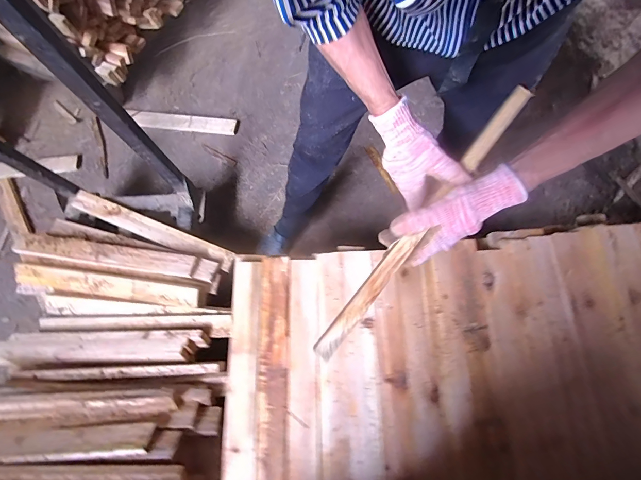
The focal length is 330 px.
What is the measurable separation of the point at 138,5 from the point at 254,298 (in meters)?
1.05

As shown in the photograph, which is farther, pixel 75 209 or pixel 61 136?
pixel 61 136

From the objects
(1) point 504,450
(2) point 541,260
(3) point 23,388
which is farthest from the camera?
(3) point 23,388

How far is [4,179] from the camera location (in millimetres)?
1182

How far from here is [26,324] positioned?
1.05m

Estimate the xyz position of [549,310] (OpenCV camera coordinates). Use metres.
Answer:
(0.419, 0.129, 0.609)

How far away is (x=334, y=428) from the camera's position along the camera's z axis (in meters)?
0.56

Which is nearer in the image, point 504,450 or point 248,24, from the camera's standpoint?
point 504,450

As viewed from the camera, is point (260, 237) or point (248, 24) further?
point (248, 24)

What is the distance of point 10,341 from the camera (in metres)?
0.80

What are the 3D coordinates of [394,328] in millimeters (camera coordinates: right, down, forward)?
(134, 162, 605)

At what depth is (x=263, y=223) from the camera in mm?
1108

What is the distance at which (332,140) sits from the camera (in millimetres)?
661

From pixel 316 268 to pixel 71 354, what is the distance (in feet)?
2.06

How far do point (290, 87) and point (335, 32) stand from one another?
978 millimetres

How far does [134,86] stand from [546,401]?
1562mm

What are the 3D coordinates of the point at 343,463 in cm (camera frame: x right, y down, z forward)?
(3.8, 36.7, 54.5)

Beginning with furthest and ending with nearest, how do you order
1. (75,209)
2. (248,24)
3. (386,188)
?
(248,24), (386,188), (75,209)

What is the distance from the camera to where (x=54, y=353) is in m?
0.79

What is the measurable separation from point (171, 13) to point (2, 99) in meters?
0.69

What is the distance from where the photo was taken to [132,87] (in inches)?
49.85

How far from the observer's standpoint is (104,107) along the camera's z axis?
2.022 feet

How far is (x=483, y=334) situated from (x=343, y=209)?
637 millimetres
